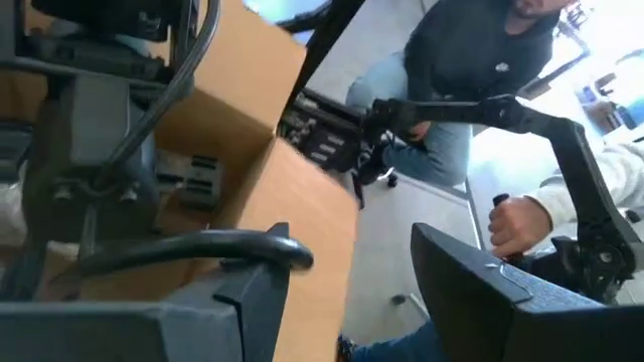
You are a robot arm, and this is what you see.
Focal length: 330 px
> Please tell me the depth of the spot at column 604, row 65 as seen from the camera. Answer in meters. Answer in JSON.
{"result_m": 2.787}
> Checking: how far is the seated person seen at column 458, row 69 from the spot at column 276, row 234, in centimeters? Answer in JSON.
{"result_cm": 135.7}
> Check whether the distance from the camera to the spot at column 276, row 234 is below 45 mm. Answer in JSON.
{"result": false}
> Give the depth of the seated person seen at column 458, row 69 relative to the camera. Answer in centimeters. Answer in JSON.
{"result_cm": 125.2}
